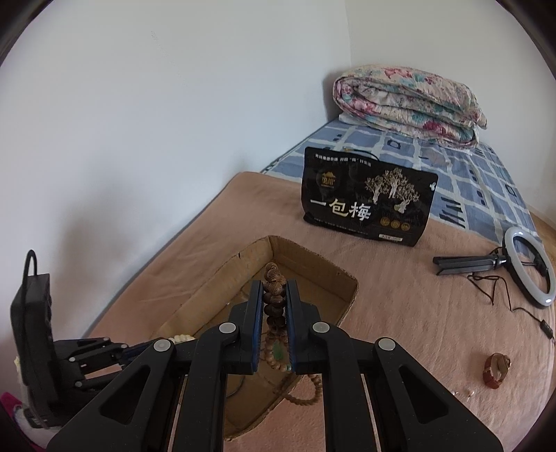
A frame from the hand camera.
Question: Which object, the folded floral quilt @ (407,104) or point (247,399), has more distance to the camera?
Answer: the folded floral quilt @ (407,104)

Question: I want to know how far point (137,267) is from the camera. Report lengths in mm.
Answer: 394 mm

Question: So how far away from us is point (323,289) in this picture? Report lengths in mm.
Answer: 314 mm

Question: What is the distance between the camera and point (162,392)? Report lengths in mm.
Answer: 44 mm

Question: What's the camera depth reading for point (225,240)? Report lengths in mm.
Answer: 422 mm

